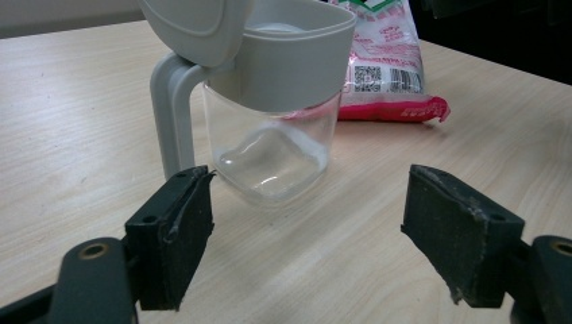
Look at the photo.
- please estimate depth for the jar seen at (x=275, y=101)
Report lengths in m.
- 0.140m.
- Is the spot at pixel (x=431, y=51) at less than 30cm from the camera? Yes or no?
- No.
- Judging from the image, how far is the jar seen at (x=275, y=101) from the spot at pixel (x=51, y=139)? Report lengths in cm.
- 19.6cm.
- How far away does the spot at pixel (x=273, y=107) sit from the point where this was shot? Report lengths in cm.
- 14.1cm.
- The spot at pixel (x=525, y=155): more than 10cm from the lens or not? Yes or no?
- Yes.
